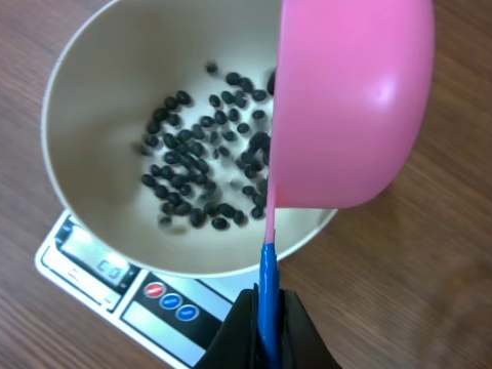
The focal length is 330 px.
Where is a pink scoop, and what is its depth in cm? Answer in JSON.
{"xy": [356, 56], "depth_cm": 7.8}
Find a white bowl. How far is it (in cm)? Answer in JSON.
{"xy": [136, 54], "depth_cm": 21.0}
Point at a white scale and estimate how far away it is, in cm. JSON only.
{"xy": [168, 311], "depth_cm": 23.6}
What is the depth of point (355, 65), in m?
0.08
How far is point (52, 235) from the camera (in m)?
0.24
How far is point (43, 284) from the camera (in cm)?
25.5
